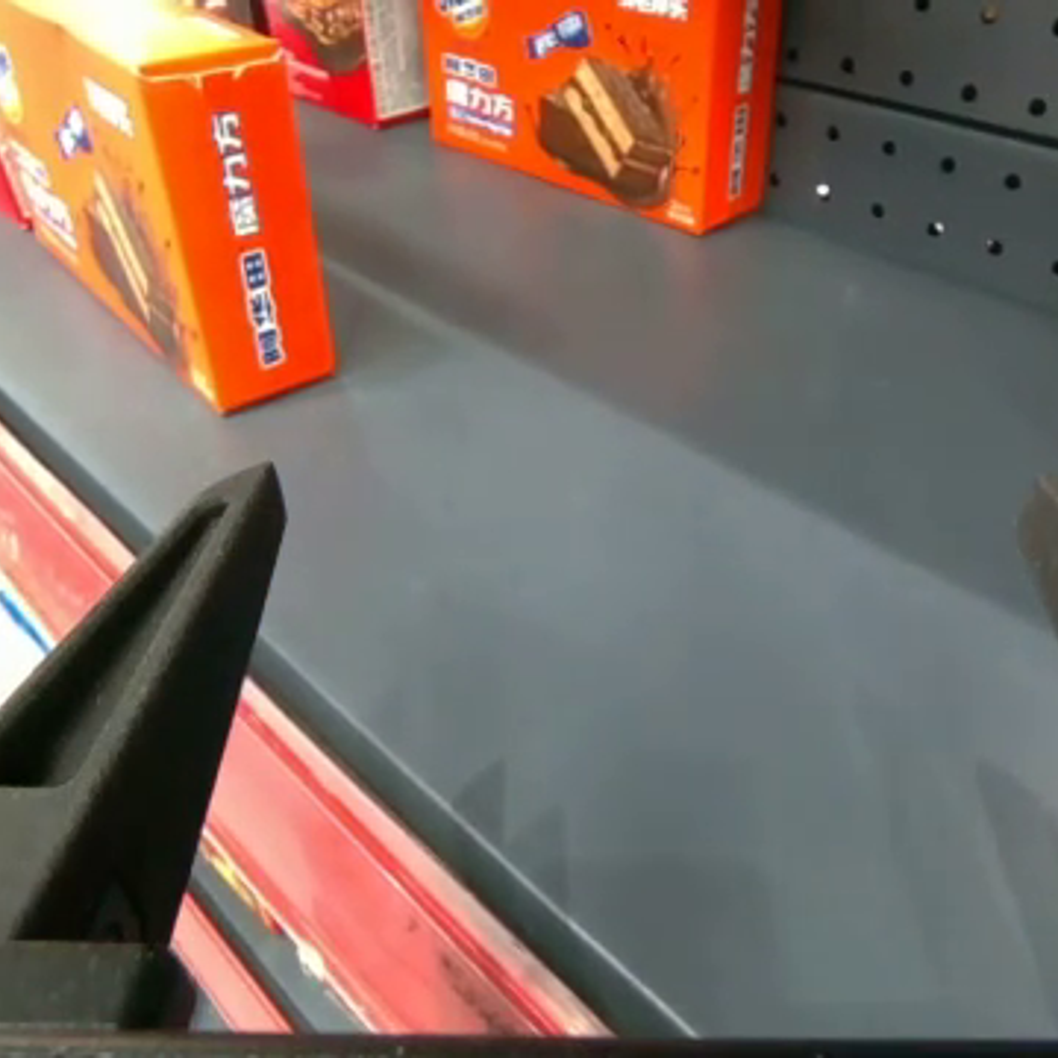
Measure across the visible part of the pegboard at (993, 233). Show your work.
True size ≈ 5.6 cm
Edges: (981, 286), (1015, 143)
Size in pixels = sqrt((1015 - 981)^2 + (286 - 143)^2) = 147 px
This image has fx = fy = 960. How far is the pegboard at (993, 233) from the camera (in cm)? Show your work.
Depth = focal length * true size / size in pixels = 960 * 5.6 / 147 = 36.6 cm
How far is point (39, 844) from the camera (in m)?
0.07
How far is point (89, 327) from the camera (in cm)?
35.3
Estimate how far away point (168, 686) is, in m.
0.09
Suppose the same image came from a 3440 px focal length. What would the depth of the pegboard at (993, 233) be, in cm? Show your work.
Depth = focal length * true size / size in pixels = 3440 * 5.6 / 147 = 131.0 cm
